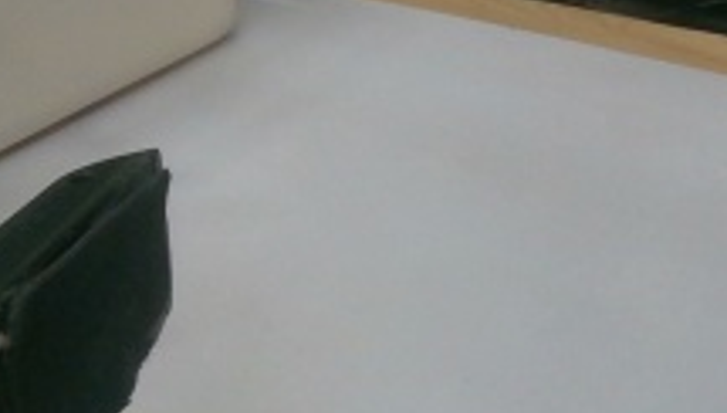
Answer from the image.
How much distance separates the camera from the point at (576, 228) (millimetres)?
~311 mm
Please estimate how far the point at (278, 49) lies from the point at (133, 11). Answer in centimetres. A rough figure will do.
~10 cm
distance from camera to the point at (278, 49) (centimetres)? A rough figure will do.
~48 cm
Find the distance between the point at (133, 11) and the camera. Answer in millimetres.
~417 mm
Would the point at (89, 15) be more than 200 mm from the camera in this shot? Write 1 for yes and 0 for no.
1
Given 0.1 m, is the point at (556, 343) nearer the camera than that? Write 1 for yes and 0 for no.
0
